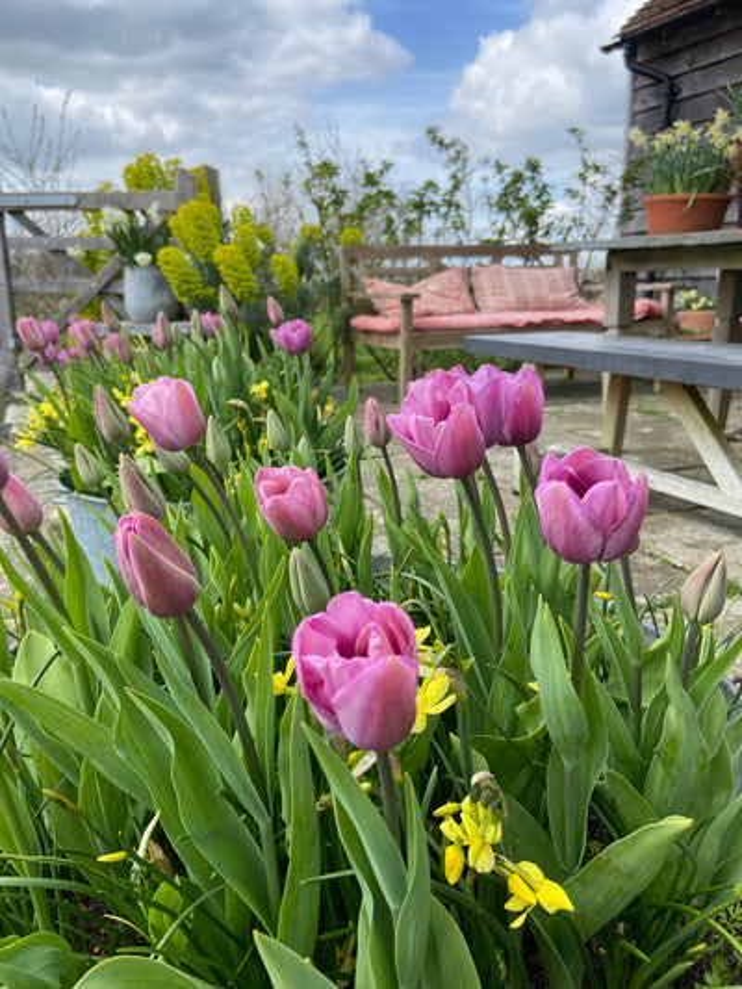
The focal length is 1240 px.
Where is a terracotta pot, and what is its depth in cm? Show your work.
Location: (685, 212)
Edge pixels: (646, 216), (726, 208)
Size in pixels = √((726 − 646)² + (216 − 208)²) = 80 px
Real size ≈ 26.0 cm
Distance = focal length × real size ÷ size in pixels = 1240 × 26.0 ÷ 80 = 403.0 cm
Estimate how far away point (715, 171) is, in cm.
402.6
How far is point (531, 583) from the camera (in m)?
2.179
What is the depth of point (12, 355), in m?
5.853
